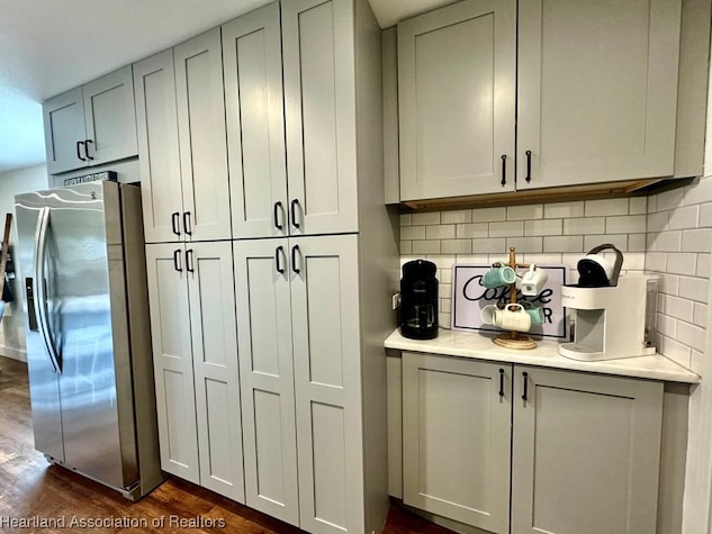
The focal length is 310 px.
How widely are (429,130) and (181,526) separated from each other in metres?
2.35

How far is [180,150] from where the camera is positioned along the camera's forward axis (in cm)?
161

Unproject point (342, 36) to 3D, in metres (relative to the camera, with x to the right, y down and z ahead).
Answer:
(-0.06, -0.92, 1.22)

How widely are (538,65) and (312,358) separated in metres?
1.55

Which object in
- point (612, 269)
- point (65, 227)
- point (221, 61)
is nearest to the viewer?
point (612, 269)

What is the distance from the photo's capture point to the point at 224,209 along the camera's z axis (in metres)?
1.52

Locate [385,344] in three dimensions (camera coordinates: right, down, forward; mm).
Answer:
(141, 379, 1495)

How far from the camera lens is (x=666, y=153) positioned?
1.11 m

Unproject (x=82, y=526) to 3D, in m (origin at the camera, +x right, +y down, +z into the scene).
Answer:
(-1.42, 1.35, 1.59)

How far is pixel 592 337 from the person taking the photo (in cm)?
123

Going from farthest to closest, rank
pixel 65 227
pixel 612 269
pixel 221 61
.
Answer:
pixel 65 227, pixel 221 61, pixel 612 269

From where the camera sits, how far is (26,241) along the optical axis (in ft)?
6.24

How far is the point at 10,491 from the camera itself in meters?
1.84

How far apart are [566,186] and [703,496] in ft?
3.84

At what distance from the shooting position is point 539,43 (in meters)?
1.24

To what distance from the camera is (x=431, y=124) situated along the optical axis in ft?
4.76

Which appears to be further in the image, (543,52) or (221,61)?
(221,61)

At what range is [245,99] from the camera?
1424 millimetres

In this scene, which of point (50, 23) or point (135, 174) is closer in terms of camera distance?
point (50, 23)

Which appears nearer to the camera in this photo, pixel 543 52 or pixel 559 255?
pixel 543 52

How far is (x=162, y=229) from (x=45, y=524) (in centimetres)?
166

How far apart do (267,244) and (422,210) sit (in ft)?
2.95

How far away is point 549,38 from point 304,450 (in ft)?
6.69
